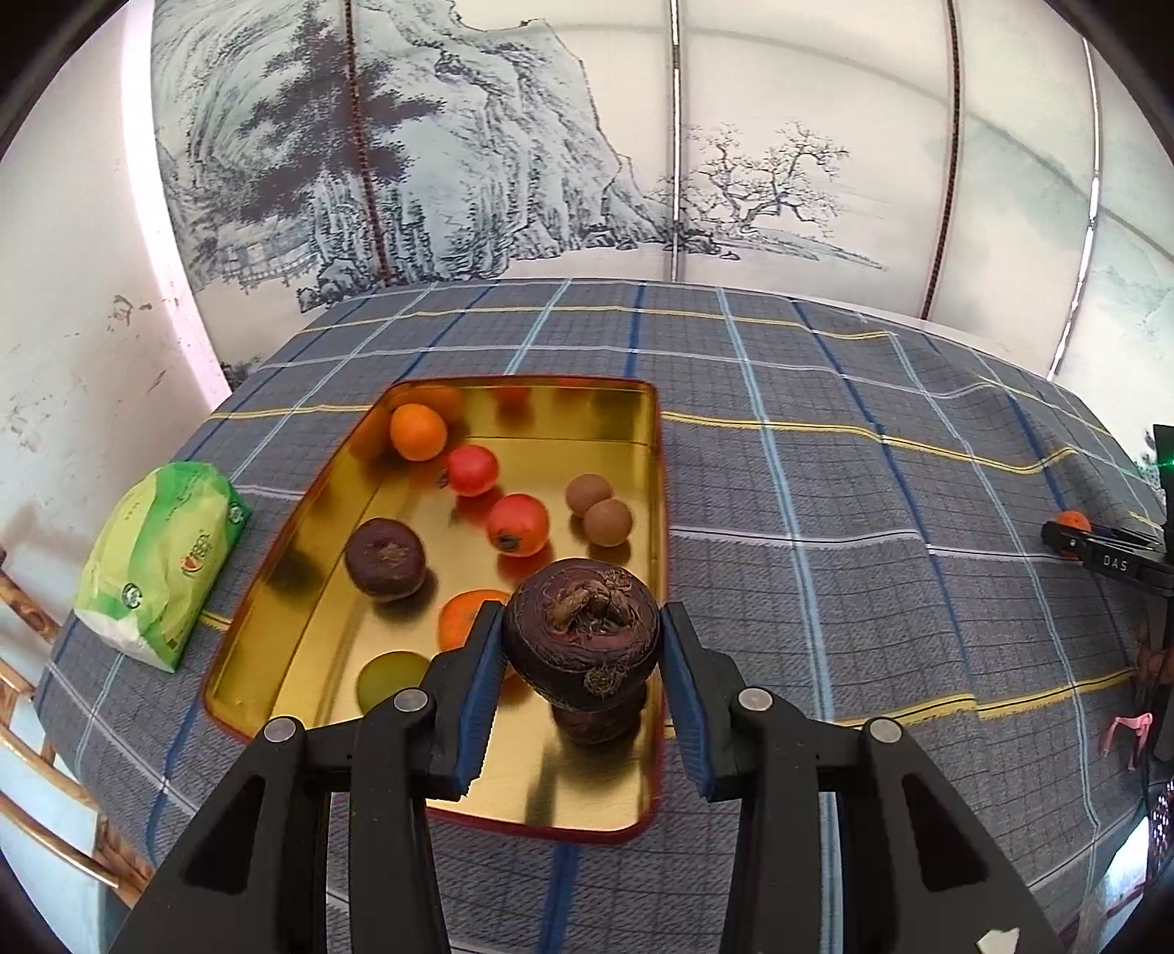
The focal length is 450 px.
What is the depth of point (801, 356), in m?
0.397
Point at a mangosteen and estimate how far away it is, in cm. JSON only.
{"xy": [581, 632], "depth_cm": 9.9}
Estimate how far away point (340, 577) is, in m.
0.221
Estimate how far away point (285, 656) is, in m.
0.176
